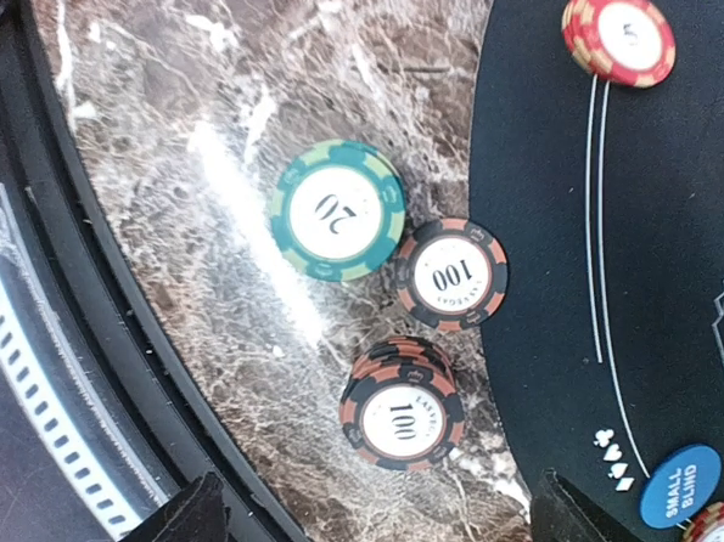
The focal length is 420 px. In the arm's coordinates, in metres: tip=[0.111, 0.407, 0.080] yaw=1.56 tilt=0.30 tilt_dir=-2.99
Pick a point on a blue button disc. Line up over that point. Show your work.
Blue button disc: pixel (683, 485)
Going straight down, the gripper lands at: (385, 441)
Gap right in the image ~ 0.144 m
Gap up in the image ~ -0.051 m
Image right, in the arm's axes = (cos(yaw), sin(yaw)) = (cos(1.56), sin(1.56)) = (0.011, 1.000)
Image up, in the arm's axes = (-sin(yaw), cos(yaw)) = (-1.000, 0.011)
Move = gap right * image right + gap up * image up = 0.144 * (0.011, 1.000) + (-0.051) * (-1.000, 0.011) = (0.053, 0.143) m
Goal = tip + move = (0.111, 0.407) + (0.053, 0.143) = (0.164, 0.550) m
Distance to move = sqrt(0.053**2 + 0.143**2) = 0.153 m
Lined up to begin with (within 0.02 m)? 0.153 >= 0.02, so no
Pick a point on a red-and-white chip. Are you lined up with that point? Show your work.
Red-and-white chip: pixel (701, 540)
Going straight down, the gripper lands at: (385, 441)
Gap right in the image ~ 0.169 m
Gap up in the image ~ -0.090 m
Image right, in the arm's axes = (cos(yaw), sin(yaw)) = (cos(1.56), sin(1.56)) = (0.011, 1.000)
Image up, in the arm's axes = (-sin(yaw), cos(yaw)) = (-1.000, 0.011)
Move = gap right * image right + gap up * image up = 0.169 * (0.011, 1.000) + (-0.090) * (-1.000, 0.011) = (0.092, 0.168) m
Goal = tip + move = (0.111, 0.407) + (0.092, 0.168) = (0.203, 0.575) m
Distance to move = sqrt(0.092**2 + 0.168**2) = 0.192 m
Lined up (within 0.02 m)? 0.192 >= 0.02, so no
